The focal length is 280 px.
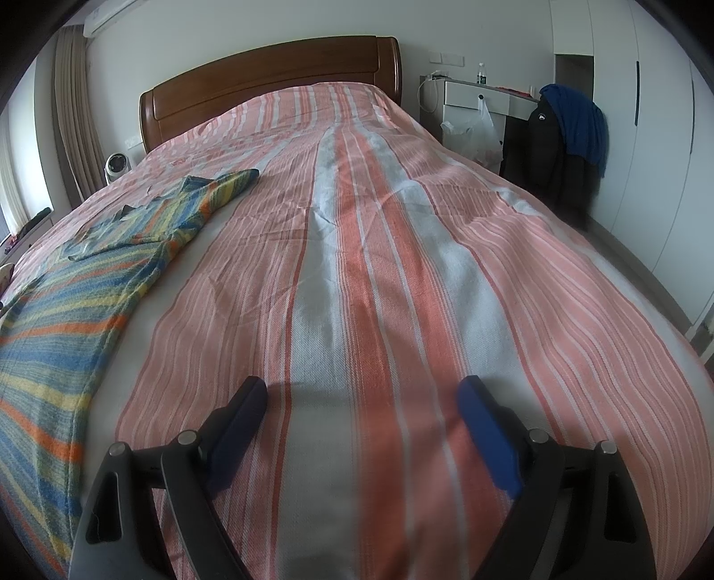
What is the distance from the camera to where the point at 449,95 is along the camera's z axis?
42.07 inches

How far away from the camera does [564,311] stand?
105 millimetres

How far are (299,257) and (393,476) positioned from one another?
0.134m

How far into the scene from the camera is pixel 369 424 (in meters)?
0.089

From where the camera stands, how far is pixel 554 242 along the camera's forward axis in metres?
0.142

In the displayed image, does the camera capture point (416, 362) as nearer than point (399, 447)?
No

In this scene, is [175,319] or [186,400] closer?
[186,400]

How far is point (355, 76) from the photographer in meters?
1.223

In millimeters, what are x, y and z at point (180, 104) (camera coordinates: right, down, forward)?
(-1203, -1351, 1150)

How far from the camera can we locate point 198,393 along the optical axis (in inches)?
3.77

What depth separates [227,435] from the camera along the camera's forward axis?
69mm

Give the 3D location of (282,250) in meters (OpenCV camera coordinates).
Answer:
(-0.052, -0.038, 0.175)

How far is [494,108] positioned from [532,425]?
5.438 ft

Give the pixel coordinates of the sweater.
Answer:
[67, 304]

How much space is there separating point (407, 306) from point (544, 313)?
6.6 centimetres

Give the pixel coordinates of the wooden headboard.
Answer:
(268, 76)

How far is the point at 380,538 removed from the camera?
2.37 inches

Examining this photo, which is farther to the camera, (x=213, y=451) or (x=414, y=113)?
(x=414, y=113)

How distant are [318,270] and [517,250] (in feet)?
0.390
